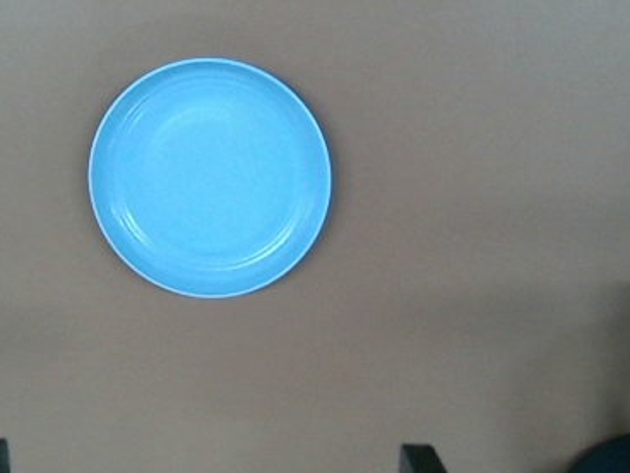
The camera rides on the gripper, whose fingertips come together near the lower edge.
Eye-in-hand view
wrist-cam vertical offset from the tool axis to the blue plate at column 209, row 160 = 6 cm up.
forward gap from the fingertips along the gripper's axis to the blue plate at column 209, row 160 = 41 cm.
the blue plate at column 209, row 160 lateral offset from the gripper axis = 2 cm left.
